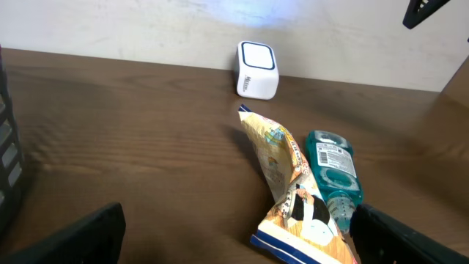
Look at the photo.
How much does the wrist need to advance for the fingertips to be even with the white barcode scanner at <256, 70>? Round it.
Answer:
approx. 0.43 meters
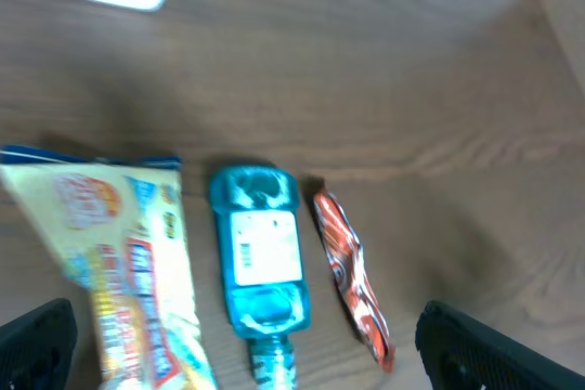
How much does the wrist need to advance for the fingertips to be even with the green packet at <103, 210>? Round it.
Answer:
approx. 0.11 meters
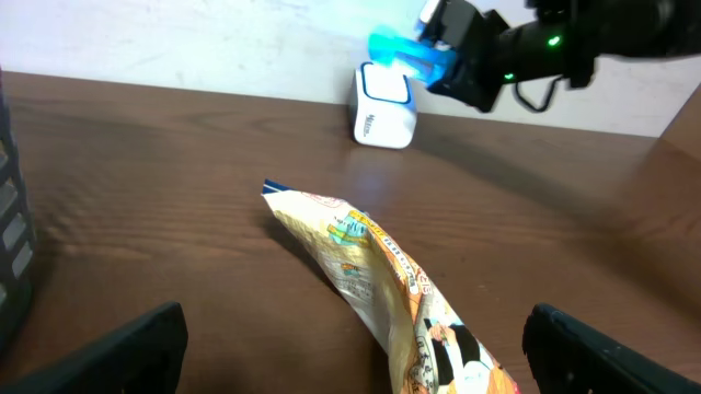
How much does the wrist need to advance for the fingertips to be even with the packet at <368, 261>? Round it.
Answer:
approx. 0.13 meters
